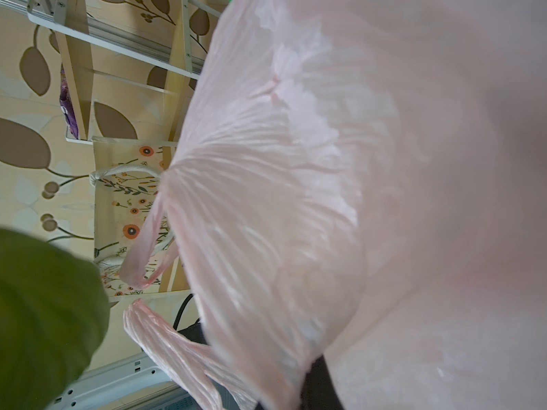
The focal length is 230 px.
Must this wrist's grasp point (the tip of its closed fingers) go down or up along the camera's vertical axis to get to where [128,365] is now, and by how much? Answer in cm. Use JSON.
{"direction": "down", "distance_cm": 22.4}

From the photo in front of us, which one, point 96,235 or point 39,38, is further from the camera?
point 39,38

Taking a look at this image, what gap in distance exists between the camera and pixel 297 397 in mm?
59

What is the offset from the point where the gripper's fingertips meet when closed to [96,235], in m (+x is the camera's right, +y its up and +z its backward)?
(-0.327, -0.002, -0.362)

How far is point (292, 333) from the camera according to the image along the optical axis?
8.2cm

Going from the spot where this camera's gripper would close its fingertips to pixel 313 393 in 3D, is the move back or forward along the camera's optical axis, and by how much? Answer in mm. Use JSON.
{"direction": "back", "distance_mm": 35}

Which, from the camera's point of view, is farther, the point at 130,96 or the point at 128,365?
the point at 130,96

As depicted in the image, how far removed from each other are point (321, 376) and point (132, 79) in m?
0.925

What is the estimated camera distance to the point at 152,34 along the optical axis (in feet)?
2.362

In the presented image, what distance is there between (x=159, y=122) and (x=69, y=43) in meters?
0.393

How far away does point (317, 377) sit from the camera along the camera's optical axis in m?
0.064

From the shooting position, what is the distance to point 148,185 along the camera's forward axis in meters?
0.532

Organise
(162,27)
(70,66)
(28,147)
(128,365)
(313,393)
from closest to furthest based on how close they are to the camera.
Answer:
(313,393) → (70,66) → (128,365) → (28,147) → (162,27)

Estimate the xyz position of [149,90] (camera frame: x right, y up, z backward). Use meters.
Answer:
(-0.393, 0.345, -0.779)

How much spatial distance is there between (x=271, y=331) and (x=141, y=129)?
83.9 centimetres

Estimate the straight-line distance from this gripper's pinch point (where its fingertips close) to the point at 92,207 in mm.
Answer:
794

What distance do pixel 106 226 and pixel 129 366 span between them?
24.3 cm

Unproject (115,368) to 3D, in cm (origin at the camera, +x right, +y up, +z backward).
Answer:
(-27.7, -27.1, -44.8)

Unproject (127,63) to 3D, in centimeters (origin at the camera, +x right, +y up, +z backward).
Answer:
(-44.5, 41.2, -75.6)

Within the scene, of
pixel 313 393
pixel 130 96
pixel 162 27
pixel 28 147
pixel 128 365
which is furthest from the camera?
pixel 130 96

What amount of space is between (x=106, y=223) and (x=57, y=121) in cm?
40.8

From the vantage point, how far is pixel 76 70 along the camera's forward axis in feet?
1.496

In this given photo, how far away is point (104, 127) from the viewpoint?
720mm

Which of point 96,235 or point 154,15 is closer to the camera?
point 96,235

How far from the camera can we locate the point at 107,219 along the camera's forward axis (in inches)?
18.69

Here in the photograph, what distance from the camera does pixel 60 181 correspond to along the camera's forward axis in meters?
0.674
